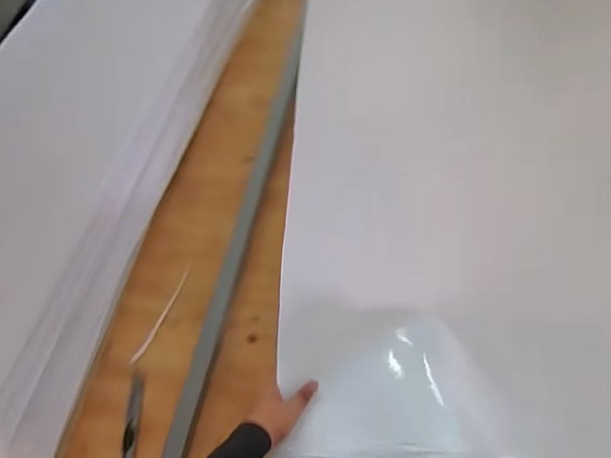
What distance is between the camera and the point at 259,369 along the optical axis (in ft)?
2.431

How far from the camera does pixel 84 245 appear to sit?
0.730 metres

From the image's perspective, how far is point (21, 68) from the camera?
0.981m

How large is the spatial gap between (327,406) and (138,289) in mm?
378

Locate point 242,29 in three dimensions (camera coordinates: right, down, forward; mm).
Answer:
(-137, -444, 1034)

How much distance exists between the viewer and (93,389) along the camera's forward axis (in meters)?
0.732

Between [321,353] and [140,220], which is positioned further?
[140,220]

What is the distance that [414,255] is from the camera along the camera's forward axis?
74.1 centimetres

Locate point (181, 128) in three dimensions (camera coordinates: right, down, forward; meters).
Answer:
(-0.238, -0.192, 0.898)

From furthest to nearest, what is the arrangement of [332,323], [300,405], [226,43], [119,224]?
[226,43], [119,224], [332,323], [300,405]

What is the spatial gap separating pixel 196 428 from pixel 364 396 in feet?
0.852

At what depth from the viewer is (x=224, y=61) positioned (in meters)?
0.994

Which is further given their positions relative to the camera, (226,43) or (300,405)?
(226,43)

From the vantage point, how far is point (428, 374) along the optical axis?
0.692 m

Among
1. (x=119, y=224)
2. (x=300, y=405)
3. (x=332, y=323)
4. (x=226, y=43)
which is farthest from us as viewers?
(x=226, y=43)

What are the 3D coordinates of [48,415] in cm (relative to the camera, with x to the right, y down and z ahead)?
(-37.4, 27.3, 67.6)

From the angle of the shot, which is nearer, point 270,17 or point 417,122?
point 417,122

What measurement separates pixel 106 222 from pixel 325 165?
371 millimetres

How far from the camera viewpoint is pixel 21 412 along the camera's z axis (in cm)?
64.2

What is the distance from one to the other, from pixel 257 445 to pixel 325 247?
30.0 centimetres

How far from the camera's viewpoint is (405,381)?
27.09 inches

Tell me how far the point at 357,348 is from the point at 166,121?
54.4 centimetres

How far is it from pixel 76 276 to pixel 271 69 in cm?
60.1
